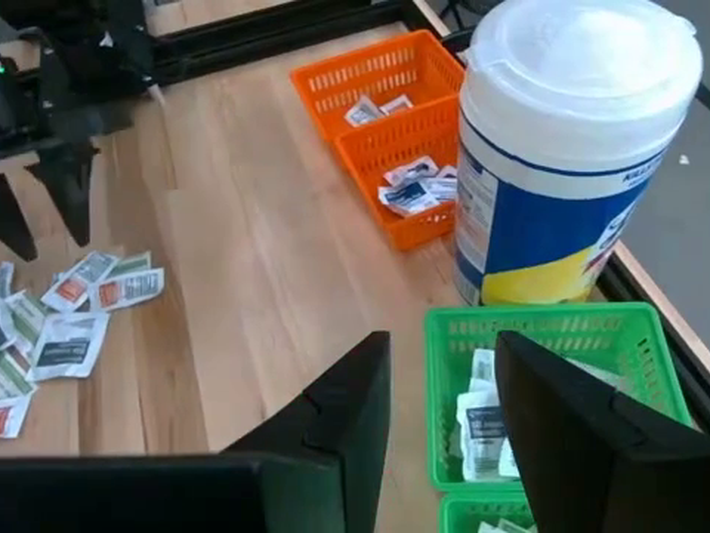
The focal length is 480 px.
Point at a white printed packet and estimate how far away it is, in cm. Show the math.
Position in the image: (67, 347)
Edges: (34, 347), (101, 347)
Span in pixels = 101 - 34 = 67 px
Actual span ~ 5.4 cm
Distance from the camera = focal length * actual span / span in pixels = 480 * 5.4 / 67 = 38.7 cm
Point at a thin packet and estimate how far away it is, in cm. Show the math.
Position in the image: (419, 169)
Edges: (390, 183), (435, 163)
Span in pixels = sqrt((435 - 390)**2 + (183 - 163)**2) = 49 px
Actual span ~ 4.7 cm
Distance from the camera = focal length * actual span / span in pixels = 480 * 4.7 / 49 = 46.0 cm
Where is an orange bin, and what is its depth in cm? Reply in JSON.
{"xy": [413, 133], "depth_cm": 44.4}
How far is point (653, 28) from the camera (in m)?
0.220
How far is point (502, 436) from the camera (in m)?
0.309
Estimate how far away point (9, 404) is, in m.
0.352
